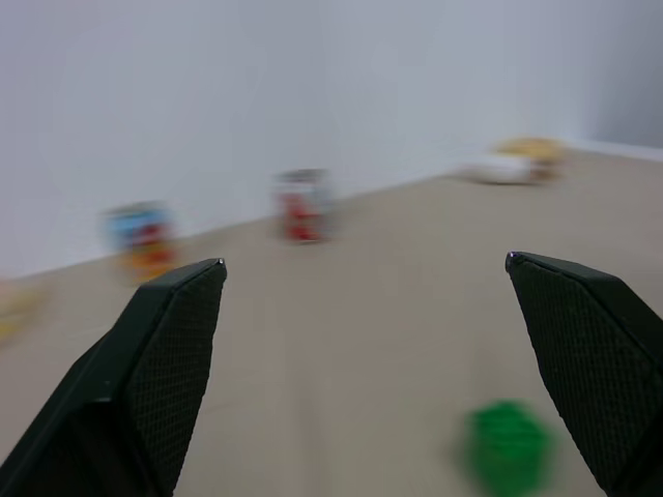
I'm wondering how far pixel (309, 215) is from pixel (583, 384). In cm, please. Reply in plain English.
Approximately 45.0 centimeters.
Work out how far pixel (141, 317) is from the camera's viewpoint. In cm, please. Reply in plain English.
Around 6.8 centimeters.
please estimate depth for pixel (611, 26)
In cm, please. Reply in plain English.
About 80.3 centimeters from the camera.
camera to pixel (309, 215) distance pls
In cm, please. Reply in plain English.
51.2 centimeters.
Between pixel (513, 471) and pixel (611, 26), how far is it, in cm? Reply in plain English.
About 95.0 centimeters, straight-line.
